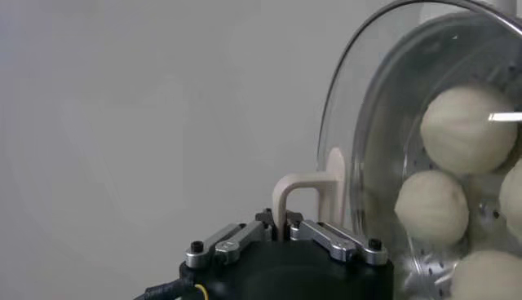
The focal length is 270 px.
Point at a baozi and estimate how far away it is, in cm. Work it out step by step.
Pixel: (466, 127)
Edge pixels: (468, 86), (468, 174)
Apparent span = 174 − 86 = 88 px
Real span ≈ 7.6 cm
Distance from the camera = focal length × real span / apparent span = 270 × 7.6 / 88 = 23.3 cm
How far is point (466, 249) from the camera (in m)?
0.26
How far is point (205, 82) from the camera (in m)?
0.51
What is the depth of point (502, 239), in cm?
22.7
